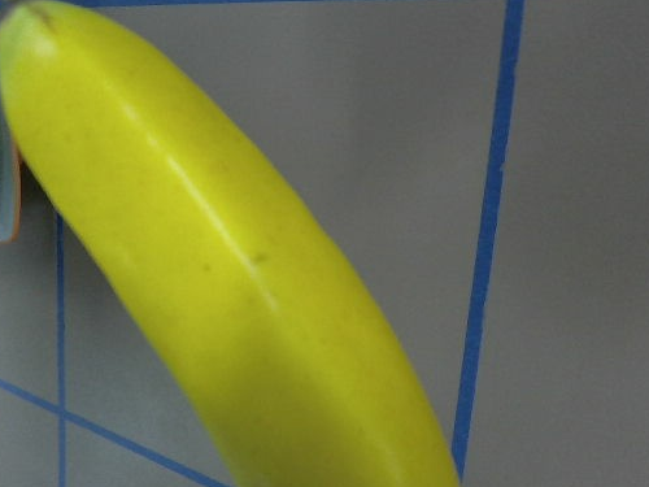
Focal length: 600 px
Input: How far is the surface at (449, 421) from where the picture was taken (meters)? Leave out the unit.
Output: 0.403
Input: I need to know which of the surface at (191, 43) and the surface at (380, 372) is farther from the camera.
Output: surface at (191, 43)
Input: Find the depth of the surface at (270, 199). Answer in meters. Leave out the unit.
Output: 0.110
